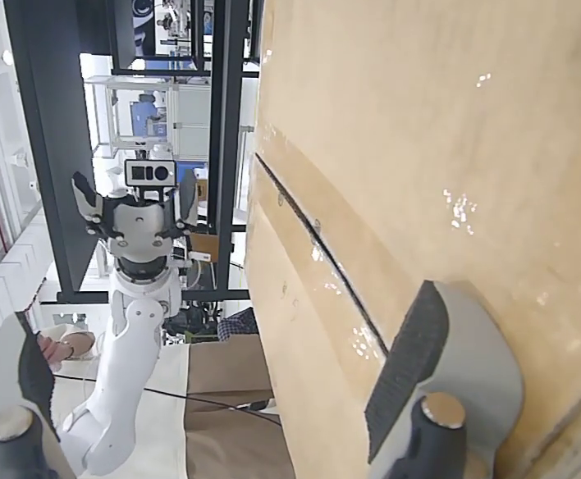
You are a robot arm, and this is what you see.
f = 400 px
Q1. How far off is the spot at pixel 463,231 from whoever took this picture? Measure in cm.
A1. 10.5 centimetres.

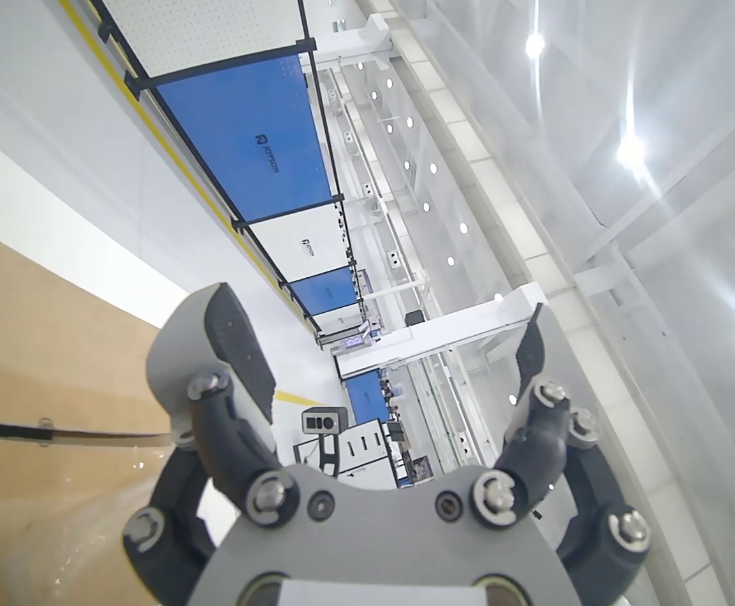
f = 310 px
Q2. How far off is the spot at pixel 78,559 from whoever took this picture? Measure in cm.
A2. 18.5 centimetres.

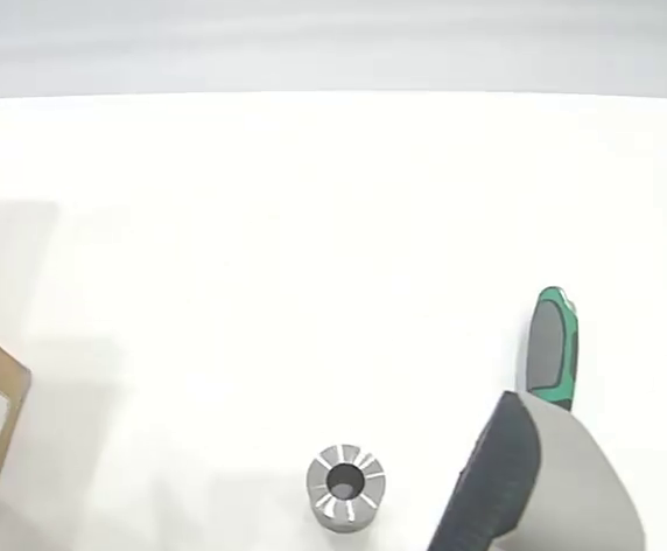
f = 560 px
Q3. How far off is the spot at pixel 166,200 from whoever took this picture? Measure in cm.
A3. 41.5 centimetres.

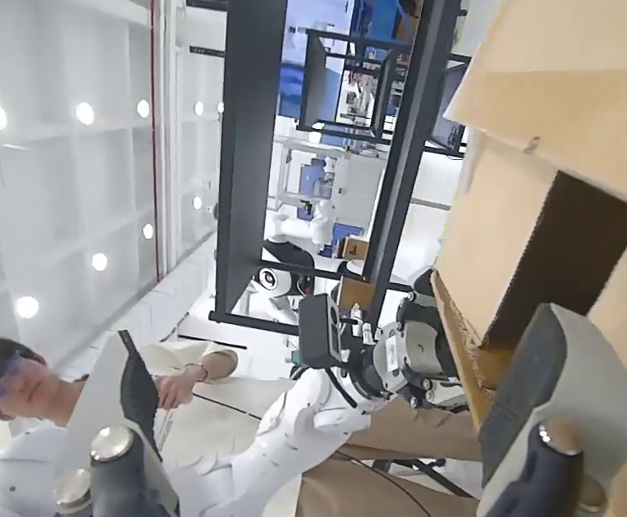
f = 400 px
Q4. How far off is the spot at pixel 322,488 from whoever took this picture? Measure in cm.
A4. 79.1 centimetres.

